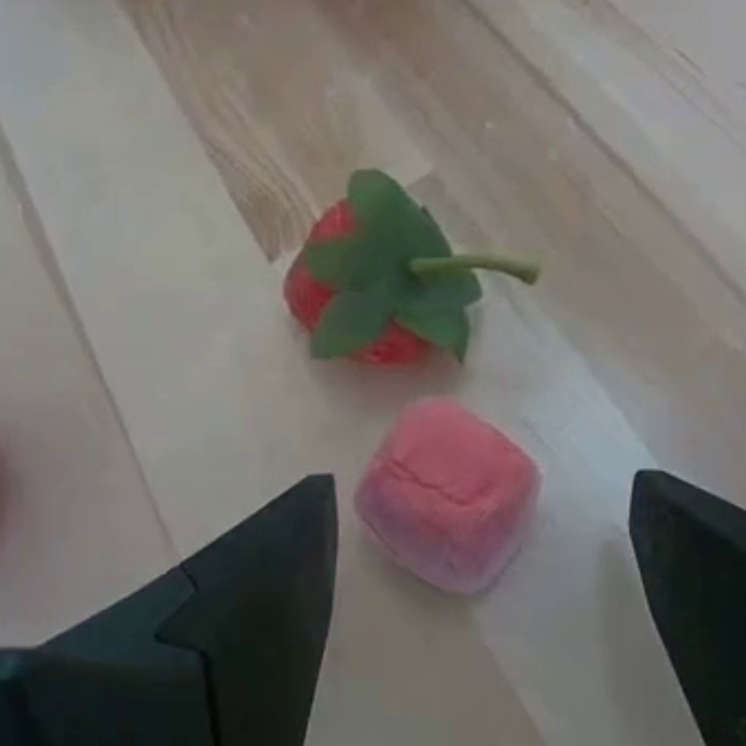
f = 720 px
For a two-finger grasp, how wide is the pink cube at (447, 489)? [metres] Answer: That'd be about 0.03 metres.
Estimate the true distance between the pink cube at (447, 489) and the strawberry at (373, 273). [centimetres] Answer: approx 4 centimetres
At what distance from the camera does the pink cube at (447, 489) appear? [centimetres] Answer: 11 centimetres, roughly.
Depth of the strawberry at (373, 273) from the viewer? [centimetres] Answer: The strawberry at (373, 273) sits about 12 centimetres away.
